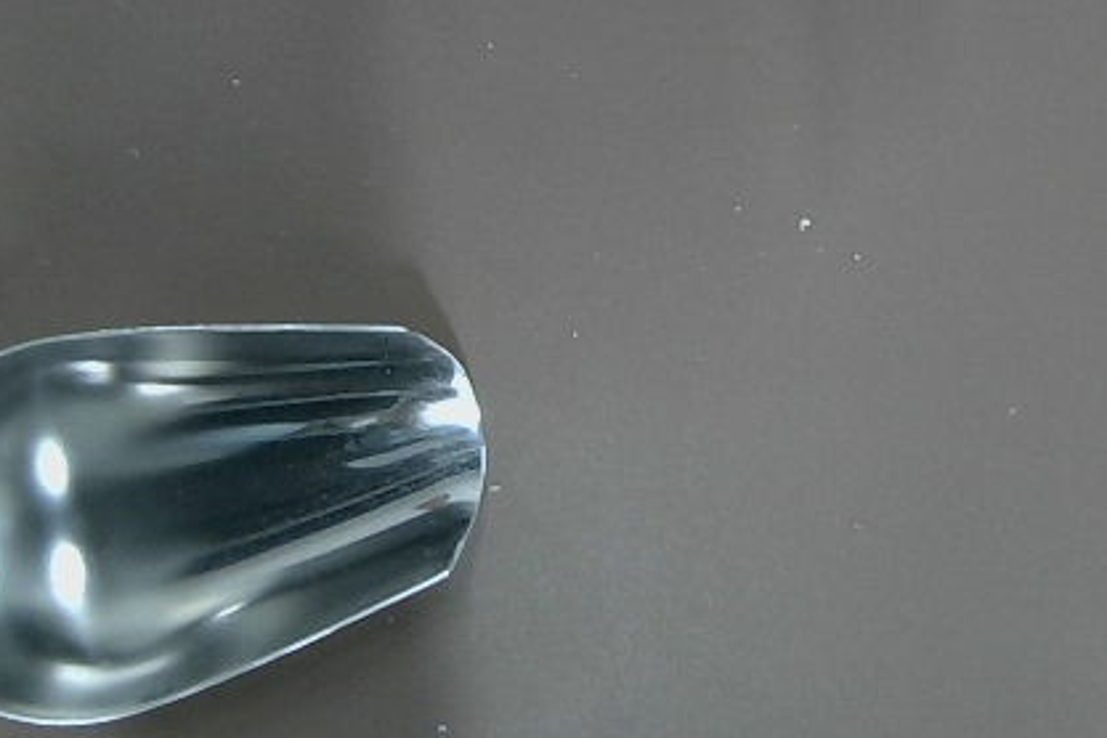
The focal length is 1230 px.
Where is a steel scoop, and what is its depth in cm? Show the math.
Location: (176, 511)
Edge pixels: (152, 329), (204, 689)
Size in pixels = sqrt((204 - 152)**2 + (689 - 329)**2) = 364 px
Physical size ~ 9.3 cm
Depth = focal length * physical size / size in pixels = 1230 * 9.3 / 364 = 31.4 cm
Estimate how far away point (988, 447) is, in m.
0.34
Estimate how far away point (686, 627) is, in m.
0.35
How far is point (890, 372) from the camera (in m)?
0.34
